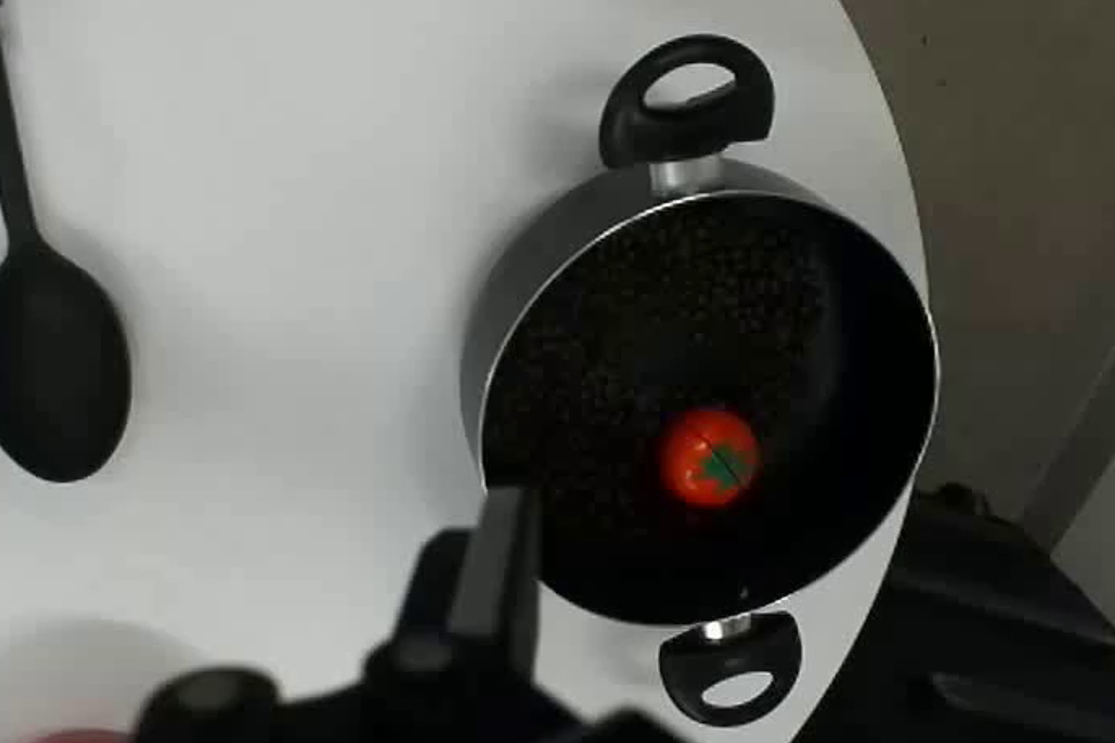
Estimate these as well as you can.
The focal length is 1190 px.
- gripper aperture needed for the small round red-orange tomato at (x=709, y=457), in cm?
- 5.9cm.
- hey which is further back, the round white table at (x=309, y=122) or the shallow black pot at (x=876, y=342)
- The shallow black pot.
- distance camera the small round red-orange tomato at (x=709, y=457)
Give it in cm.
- 68.8cm.
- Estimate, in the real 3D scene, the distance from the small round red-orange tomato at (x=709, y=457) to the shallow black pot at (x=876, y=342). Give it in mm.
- 121mm.
